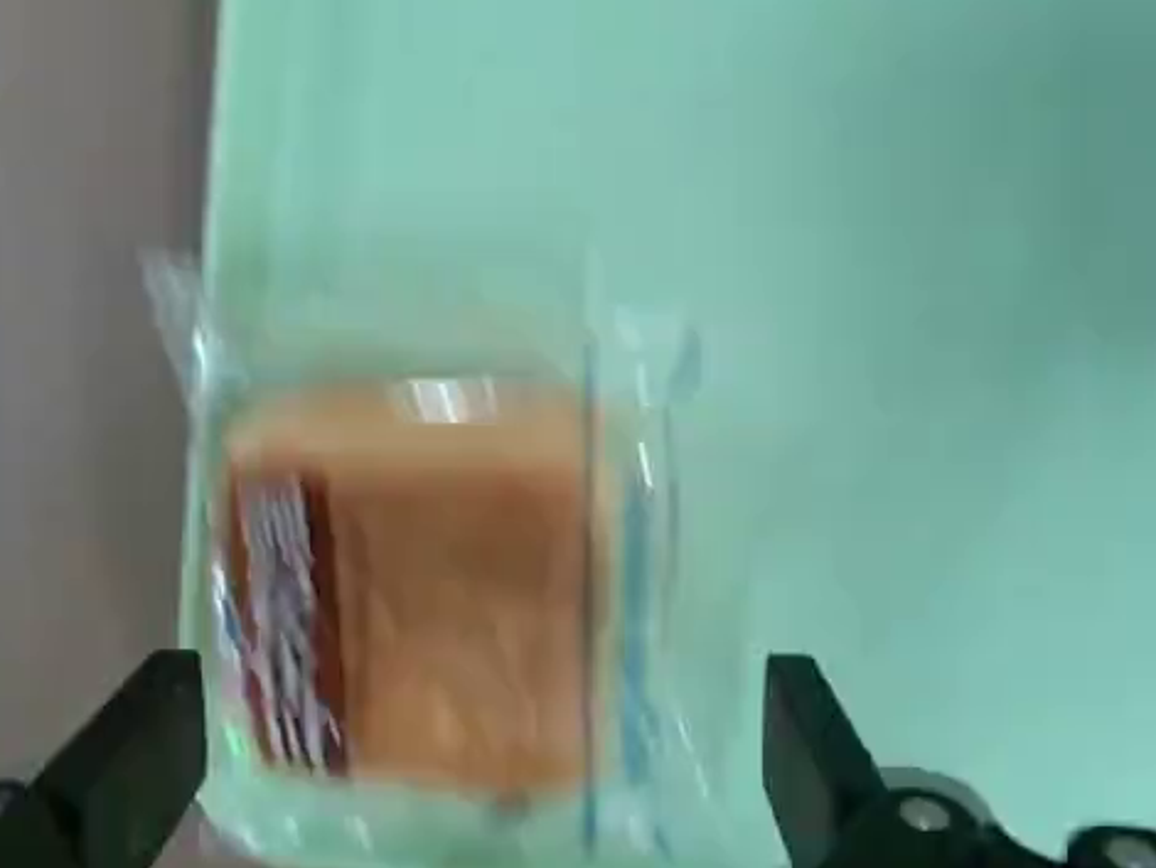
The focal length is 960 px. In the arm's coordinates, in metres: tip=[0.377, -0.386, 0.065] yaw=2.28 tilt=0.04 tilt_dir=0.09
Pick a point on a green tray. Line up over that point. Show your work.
Green tray: pixel (911, 62)
Spot straight below the gripper: (499, 620)
Gap right in the picture ~ 0.083 m
Gap up in the picture ~ 0.103 m
Picture right, in the arm's axes = (cos(yaw), sin(yaw)) = (cos(2.28), sin(2.28)) = (-0.651, 0.759)
Picture up, in the arm's axes = (-sin(yaw), cos(yaw)) = (-0.759, -0.651)
Move = gap right * picture right + gap up * picture up = 0.083 * (-0.651, 0.759) + 0.103 * (-0.759, -0.651) = (-0.132, -0.004) m
Goal = tip + move = (0.377, -0.386) + (-0.132, -0.004) = (0.245, -0.390) m
Length of the move = sqrt((-0.132)**2 + (-0.004)**2) = 0.132 m
Already lined up (within 0.02 m)? 0.132 >= 0.02, so no
